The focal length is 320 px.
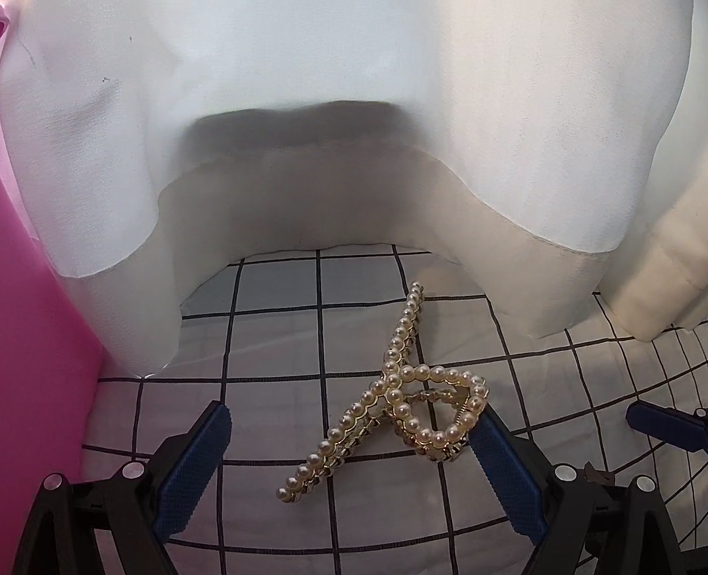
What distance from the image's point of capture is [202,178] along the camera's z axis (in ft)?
0.477

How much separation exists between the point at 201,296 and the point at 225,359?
0.149ft

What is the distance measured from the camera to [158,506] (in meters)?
0.053

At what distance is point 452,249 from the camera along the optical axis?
174 millimetres

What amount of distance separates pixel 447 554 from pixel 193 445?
10.7 cm

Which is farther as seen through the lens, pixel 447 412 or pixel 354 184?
pixel 354 184

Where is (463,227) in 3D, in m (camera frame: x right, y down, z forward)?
(0.053, -0.030, 0.148)

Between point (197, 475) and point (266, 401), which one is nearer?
point (197, 475)

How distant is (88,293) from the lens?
3.80 inches

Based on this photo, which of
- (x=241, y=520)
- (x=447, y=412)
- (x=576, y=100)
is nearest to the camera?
(x=576, y=100)

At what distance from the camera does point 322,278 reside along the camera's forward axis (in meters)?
0.179

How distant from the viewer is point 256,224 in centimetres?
17.7

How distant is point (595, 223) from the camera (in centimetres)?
9.4

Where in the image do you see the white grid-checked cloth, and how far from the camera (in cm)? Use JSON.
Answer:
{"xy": [272, 344], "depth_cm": 15.2}

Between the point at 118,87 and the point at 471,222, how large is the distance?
0.149 meters

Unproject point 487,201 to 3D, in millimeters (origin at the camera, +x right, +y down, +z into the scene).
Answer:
(54, -36, 120)

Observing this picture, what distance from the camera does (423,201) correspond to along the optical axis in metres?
0.171

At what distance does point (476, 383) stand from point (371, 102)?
0.130 metres
